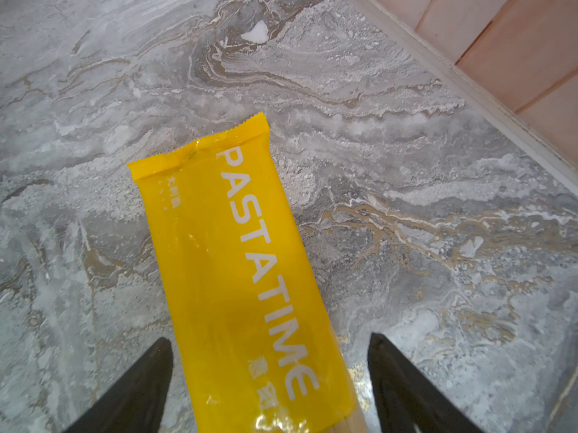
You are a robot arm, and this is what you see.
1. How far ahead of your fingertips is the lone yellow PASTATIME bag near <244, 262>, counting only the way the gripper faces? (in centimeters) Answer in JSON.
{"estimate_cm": 4.5}
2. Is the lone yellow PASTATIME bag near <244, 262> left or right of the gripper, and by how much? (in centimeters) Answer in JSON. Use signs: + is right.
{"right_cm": -1.1}
